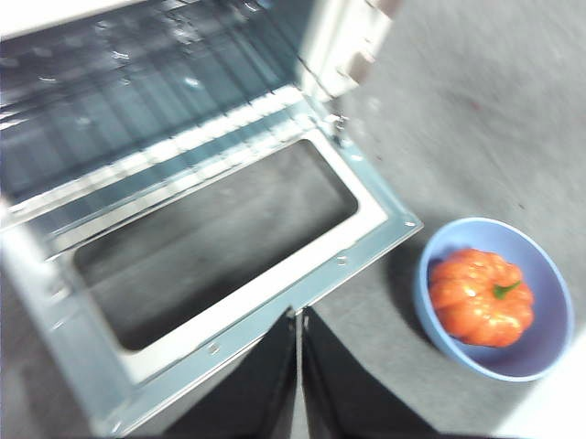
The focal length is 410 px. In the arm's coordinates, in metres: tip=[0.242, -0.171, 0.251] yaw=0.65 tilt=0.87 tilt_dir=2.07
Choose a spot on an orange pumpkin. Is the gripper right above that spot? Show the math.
Orange pumpkin: at (479, 292)
Spot straight below the gripper: (250, 398)
Error right in the picture ≈ 0.183 m
Error up in the picture ≈ 0.081 m
Picture right, in the arm's axes = (cos(yaw), sin(yaw)) = (cos(0.65), sin(0.65)) = (0.796, 0.605)
Picture up, in the arm's axes = (-sin(yaw), cos(yaw)) = (-0.605, 0.796)
Move = error right · picture right + error up · picture up = 0.183 · (0.796, 0.605) + 0.081 · (-0.605, 0.796) = (0.097, 0.175) m
Target = tip + move = (0.242, -0.171) + (0.097, 0.175) = (0.339, 0.004) m
Distance to move = √(0.097² + 0.175²) = 0.200 m
Lined up (within 0.02 m)? 0.200 ≥ 0.02, so no
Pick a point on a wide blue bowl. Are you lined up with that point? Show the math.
Wide blue bowl: at (526, 360)
Spot straight below the gripper: (250, 398)
Error right in the picture ≈ 0.224 m
Error up in the picture ≈ 0.029 m
Picture right, in the arm's axes = (cos(yaw), sin(yaw)) = (cos(0.65), sin(0.65)) = (0.796, 0.605)
Picture up, in the arm's axes = (-sin(yaw), cos(yaw)) = (-0.605, 0.796)
Move = error right · picture right + error up · picture up = 0.224 · (0.796, 0.605) + 0.029 · (-0.605, 0.796) = (0.161, 0.159) m
Target = tip + move = (0.242, -0.171) + (0.161, 0.159) = (0.403, -0.012) m
Distance to move = √(0.161² + 0.159²) = 0.226 m
Lined up (within 0.02 m)? 0.226 ≥ 0.02, so no
